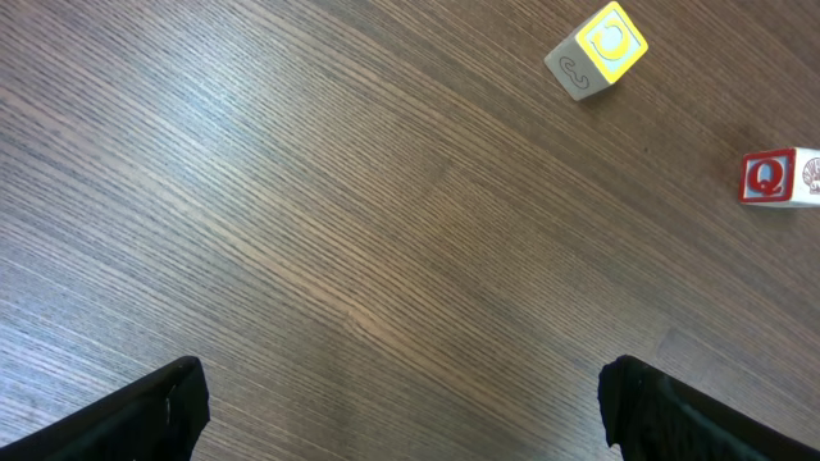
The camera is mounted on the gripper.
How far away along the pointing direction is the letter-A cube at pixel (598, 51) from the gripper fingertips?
0.145 m from the fingertips.

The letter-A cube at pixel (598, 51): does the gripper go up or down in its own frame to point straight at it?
The gripper should go up.

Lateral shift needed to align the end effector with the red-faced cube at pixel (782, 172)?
Best guess: 0.205 m right.

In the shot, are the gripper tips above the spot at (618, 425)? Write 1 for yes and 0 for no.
1.

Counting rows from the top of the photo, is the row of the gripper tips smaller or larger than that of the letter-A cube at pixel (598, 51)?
The row number is larger for the gripper tips.

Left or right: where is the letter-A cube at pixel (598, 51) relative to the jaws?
Right, judging by the image.

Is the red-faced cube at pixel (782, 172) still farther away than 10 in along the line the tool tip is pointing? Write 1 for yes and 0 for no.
0

